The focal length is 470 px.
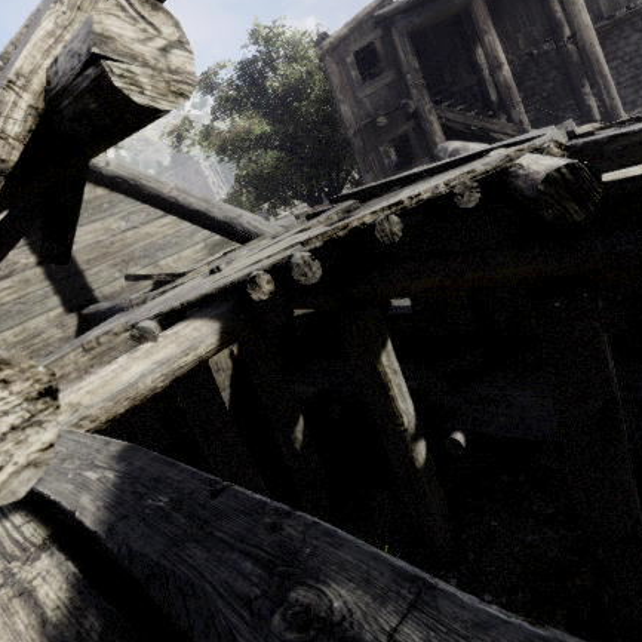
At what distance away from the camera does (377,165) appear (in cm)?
1491

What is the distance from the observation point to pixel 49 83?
1032 mm

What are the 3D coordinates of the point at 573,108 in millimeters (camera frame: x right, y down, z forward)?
(8100, -6951, 15703)

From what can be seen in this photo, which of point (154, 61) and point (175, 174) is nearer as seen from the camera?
point (154, 61)

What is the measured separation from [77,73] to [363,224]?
10.5ft

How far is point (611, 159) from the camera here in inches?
229

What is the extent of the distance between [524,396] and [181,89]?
6.72 m

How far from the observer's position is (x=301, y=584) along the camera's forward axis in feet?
3.74

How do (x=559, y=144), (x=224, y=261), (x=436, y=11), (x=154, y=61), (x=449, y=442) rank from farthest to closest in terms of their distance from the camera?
(x=436, y=11) > (x=449, y=442) > (x=224, y=261) > (x=559, y=144) > (x=154, y=61)

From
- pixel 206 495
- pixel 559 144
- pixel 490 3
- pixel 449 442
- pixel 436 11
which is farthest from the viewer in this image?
pixel 490 3

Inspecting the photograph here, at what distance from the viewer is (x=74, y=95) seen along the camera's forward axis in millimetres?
972

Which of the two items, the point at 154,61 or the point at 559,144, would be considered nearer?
the point at 154,61

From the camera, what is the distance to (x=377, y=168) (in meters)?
14.9

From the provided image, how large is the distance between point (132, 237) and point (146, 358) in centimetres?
534

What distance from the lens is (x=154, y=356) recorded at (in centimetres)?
371

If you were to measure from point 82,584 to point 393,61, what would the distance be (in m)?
15.5

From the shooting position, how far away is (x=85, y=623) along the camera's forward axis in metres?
1.44

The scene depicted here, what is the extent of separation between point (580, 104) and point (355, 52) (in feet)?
24.7

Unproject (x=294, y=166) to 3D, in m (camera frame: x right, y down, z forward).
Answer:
(-1.23, -6.73, 20.06)

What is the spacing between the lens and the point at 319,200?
931 inches

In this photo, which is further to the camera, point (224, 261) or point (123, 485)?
point (224, 261)

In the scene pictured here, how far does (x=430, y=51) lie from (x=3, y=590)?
17718mm

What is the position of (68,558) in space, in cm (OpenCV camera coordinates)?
(-95, 88, 176)
